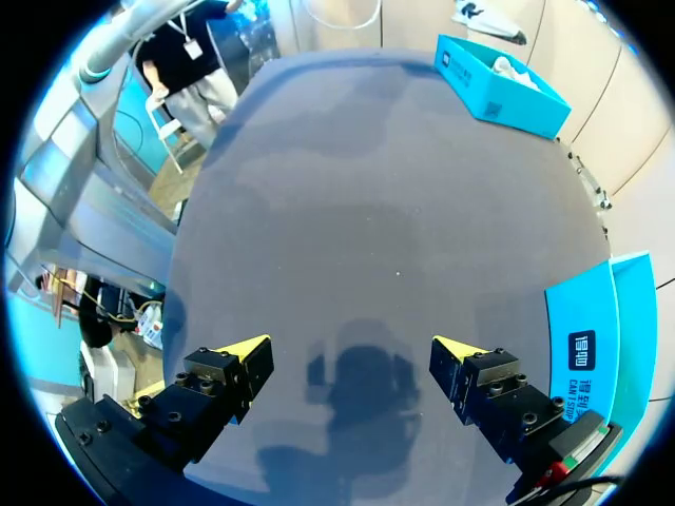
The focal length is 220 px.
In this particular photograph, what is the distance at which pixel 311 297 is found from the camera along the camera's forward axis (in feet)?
0.92

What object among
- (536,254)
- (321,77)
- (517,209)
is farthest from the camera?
(321,77)

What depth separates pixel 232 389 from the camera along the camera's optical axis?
66 mm

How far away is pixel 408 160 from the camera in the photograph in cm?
34.8

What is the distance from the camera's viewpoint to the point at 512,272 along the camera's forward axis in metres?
0.27

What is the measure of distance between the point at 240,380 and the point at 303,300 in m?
0.20

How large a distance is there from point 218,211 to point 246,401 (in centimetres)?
35.9

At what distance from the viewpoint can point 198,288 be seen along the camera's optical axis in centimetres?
29.3

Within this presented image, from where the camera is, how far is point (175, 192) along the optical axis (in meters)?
1.42

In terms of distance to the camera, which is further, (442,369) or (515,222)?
(515,222)

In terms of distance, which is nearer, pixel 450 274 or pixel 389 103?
pixel 450 274

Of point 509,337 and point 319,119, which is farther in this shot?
point 319,119

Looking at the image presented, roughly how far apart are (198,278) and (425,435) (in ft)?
1.33

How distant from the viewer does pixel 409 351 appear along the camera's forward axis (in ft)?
0.82

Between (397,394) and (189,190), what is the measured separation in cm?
195.5

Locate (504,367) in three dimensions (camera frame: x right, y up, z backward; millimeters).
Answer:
(60, -42, -64)

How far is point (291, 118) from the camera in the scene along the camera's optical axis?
41.7 centimetres

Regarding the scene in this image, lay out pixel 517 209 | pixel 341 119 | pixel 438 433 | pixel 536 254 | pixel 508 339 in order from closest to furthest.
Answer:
pixel 438 433
pixel 508 339
pixel 536 254
pixel 517 209
pixel 341 119

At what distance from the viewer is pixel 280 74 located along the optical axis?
536 millimetres

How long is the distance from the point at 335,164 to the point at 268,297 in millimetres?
239

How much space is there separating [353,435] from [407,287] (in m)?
0.21

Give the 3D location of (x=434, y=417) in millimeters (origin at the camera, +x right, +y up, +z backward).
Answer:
(104, -201, -215)

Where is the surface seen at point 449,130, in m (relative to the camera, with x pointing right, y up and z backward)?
(0.204, 0.271, -0.376)
